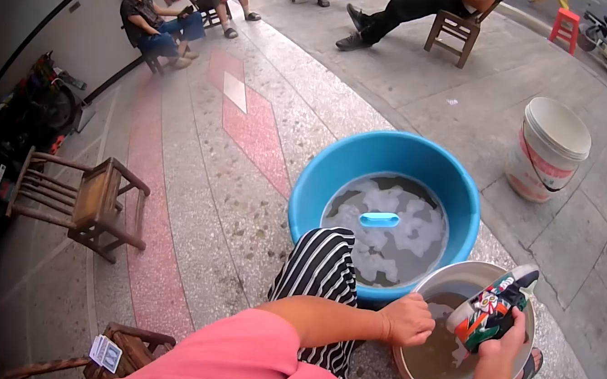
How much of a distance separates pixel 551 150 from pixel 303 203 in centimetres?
86.7

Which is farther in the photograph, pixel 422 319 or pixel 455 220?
pixel 455 220

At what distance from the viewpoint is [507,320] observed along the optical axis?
1.096 ft

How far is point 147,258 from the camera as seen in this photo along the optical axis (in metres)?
1.089

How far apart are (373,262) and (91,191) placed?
1.197 metres

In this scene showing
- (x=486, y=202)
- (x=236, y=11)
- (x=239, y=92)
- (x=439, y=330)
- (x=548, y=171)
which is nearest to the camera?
(x=439, y=330)

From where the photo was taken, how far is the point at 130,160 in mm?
1538

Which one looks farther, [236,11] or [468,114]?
[236,11]

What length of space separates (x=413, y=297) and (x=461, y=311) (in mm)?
98

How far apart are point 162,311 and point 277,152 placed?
850 mm

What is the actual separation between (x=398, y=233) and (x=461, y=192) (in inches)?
9.78

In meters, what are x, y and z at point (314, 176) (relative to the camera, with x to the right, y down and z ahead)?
(0.034, -0.039, 0.855)

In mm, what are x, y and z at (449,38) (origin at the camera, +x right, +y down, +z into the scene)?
(1134, -1208, 1744)

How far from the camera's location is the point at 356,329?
37.9 cm

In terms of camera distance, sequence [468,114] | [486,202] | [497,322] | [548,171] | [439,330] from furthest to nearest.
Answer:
1. [468,114]
2. [486,202]
3. [548,171]
4. [439,330]
5. [497,322]

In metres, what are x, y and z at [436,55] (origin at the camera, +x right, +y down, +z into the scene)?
(0.904, -0.933, 1.608)

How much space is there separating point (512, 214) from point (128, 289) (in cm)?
162.9

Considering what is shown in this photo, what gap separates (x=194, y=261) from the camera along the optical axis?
1028 millimetres

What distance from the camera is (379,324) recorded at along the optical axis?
0.420 metres

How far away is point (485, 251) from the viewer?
0.774 m

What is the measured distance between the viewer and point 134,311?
95.2 centimetres

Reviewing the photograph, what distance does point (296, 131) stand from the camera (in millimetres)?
1295
